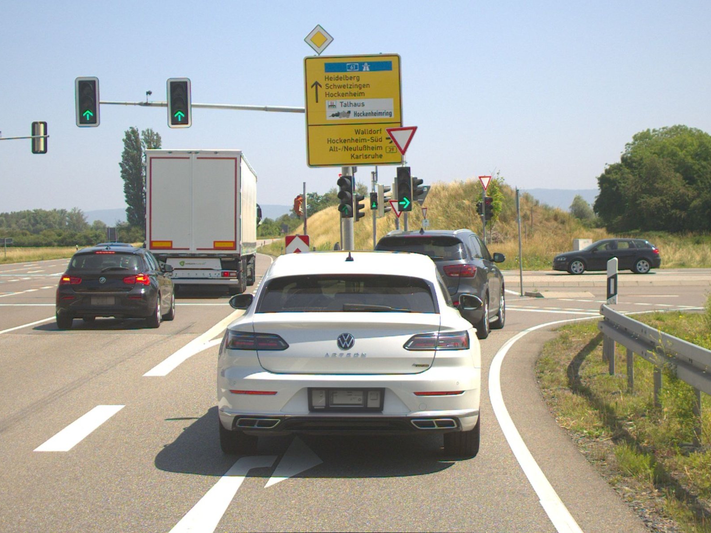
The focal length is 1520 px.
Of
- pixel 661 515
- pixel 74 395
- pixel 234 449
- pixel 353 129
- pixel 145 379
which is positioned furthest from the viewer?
pixel 353 129

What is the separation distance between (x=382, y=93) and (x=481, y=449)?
32338 mm

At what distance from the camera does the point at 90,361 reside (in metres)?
19.2

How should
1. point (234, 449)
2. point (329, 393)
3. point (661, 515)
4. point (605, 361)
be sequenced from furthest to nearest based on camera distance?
point (605, 361)
point (234, 449)
point (329, 393)
point (661, 515)

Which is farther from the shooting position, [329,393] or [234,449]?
[234,449]

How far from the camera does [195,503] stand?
8857 mm

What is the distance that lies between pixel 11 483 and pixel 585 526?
3.63 m

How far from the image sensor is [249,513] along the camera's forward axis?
8.54 metres

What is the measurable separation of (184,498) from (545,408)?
5630mm

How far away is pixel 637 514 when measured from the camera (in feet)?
28.6

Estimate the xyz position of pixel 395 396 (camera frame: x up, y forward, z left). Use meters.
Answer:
(-0.80, 9.48, -0.25)

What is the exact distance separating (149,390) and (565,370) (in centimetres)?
532

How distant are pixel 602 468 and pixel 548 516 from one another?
2110 mm

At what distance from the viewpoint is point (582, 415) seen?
44.3 ft

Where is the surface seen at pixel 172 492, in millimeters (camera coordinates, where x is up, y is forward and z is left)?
(-1369, 9267, 1113)

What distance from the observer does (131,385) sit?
1595 cm

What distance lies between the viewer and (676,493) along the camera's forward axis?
9.65 meters

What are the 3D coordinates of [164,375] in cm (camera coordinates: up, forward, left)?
(-122, 1704, 214)

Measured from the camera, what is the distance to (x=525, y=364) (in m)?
18.5

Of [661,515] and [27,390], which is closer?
[661,515]

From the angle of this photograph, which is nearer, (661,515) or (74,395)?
(661,515)

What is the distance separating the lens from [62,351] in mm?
20546

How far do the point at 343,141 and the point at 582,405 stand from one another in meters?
27.9
